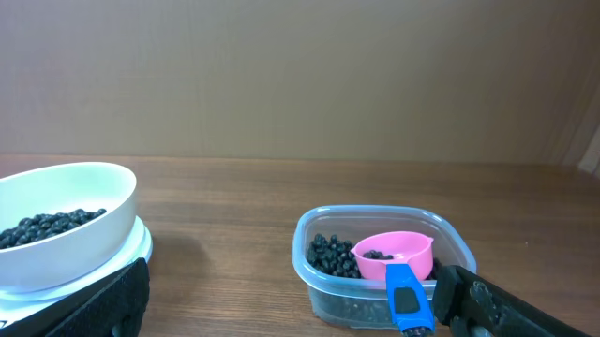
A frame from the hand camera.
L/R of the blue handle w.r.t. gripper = right
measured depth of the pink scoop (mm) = 322
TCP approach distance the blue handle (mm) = 79
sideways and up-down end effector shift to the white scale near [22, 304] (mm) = left: 248, then down: 153
